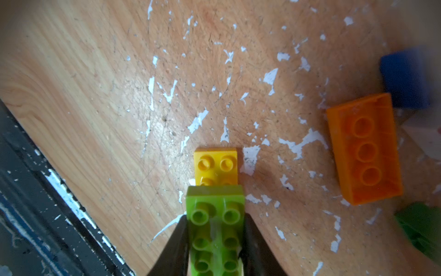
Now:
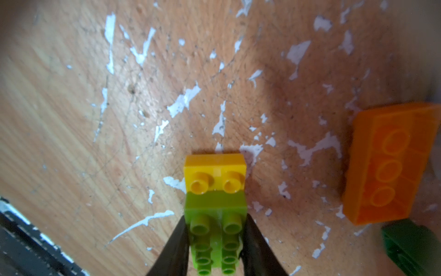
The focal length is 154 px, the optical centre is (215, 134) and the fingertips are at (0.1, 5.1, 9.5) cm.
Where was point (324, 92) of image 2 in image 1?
[298, 99]
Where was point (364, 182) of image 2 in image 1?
[347, 164]
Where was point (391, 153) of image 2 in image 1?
[362, 136]
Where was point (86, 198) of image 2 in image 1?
[135, 202]
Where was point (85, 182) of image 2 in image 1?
[135, 189]
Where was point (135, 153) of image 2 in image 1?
[168, 163]
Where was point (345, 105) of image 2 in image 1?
[317, 106]
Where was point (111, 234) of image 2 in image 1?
[152, 233]
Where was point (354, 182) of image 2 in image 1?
[340, 166]
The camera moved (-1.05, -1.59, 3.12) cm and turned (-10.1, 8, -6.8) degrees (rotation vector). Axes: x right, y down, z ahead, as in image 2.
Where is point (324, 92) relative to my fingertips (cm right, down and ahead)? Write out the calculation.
In image 1: (298, 99)
Lens distortion: small
Without the rotation = (298, 99) rotated by (10.1, -8, 6.8) degrees = (280, 81)
Disparity in x = 280 - 324 = -44 px
Pixels from centre = 280 - 215 = 65 px
Depth = (focal length × move right - pixels from centre × move ahead) / disparity = (154 × (-1.05) - 65 × 3.12) / (-44) = (-161.7 - 202.8) / (-44) = -364.5 / (-44) = 8.3 cm
Right of the camera ≈ 5.9 cm
Down from the camera ≈ -2.1 cm
Offset = (right, down, depth) - fingertips = (5.9, -2.1, 8.3) - (0.1, 5.1, 9.5) = (5.8, -7.2, -1.2) cm
Would closing now pinch that exact spot? no
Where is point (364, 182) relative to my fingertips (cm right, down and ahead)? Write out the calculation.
In image 1: (347, 164)
Lens distortion: small
Without the rotation = (347, 164) rotated by (10.1, -8, 6.8) degrees = (309, 147)
Disparity in x = 309 - 364 = -55 px
Pixels from centre = 309 - 215 = 94 px
Depth = (focal length × move right - pixels from centre × move ahead) / disparity = (154 × (-1.05) - 94 × 3.12) / (-55) = (-161.7 - 293.28) / (-55) = -454.98 / (-55) = 8.3 cm
Right of the camera ≈ 8.0 cm
Down from the camera ≈ 2.4 cm
Offset = (right, down, depth) - fingertips = (8.0, 2.4, 8.3) - (0.1, 5.1, 9.5) = (7.9, -2.7, -1.2) cm
Would closing now pinch that exact spot? no
